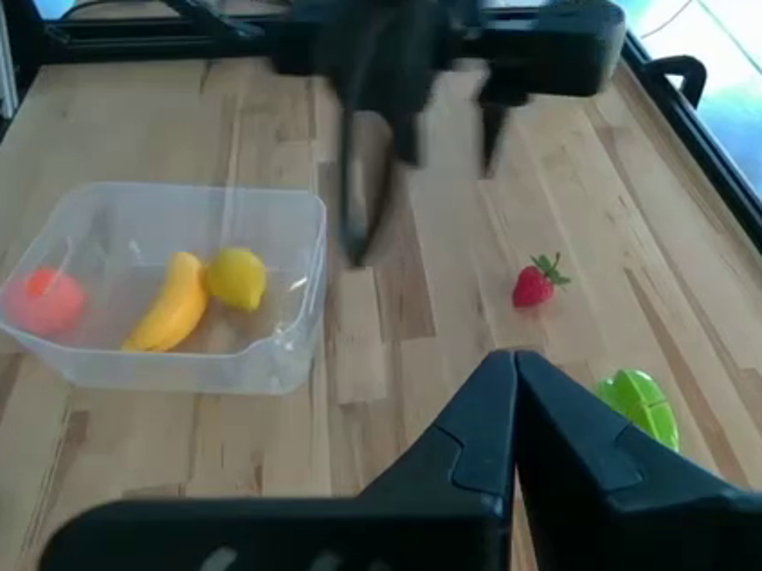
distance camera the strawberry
48.4cm.

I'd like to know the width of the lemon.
I'd say 4.4cm.

